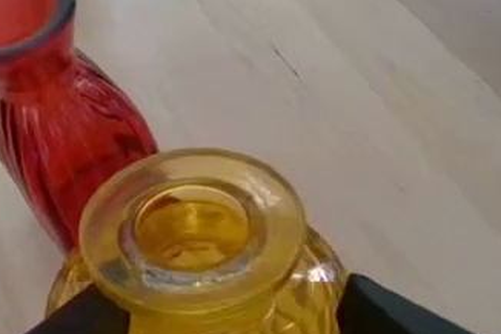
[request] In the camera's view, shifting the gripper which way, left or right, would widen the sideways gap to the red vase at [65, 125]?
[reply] Right.
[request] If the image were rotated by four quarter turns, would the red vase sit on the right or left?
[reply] Left.
